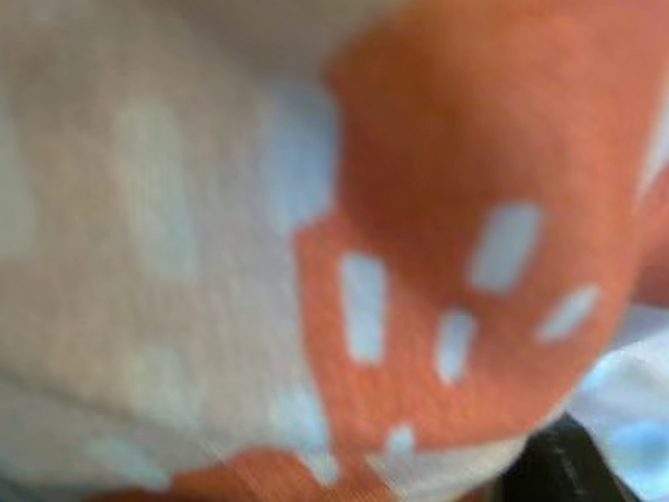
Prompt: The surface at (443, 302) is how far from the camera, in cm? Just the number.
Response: 6.0

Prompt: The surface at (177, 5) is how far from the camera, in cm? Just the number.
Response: 6.5

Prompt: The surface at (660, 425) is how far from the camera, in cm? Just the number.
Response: 11.9

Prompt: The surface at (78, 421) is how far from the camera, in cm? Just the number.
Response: 5.6

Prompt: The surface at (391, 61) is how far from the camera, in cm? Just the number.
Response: 6.6

